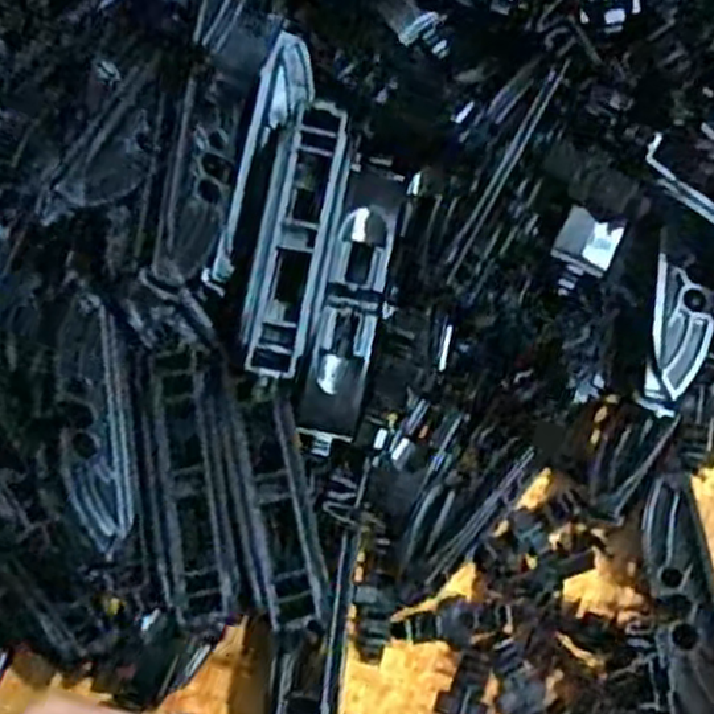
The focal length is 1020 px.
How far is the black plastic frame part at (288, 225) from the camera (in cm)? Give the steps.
Edge pixels: (324, 103), (265, 379)
Physical size ~ 7.7 cm
Size in pixels = sqrt((324 - 265)**2 + (379 - 103)**2) = 282 px
Depth = focal length * physical size / size in pixels = 1020 * 7.7 / 282 = 27.9 cm
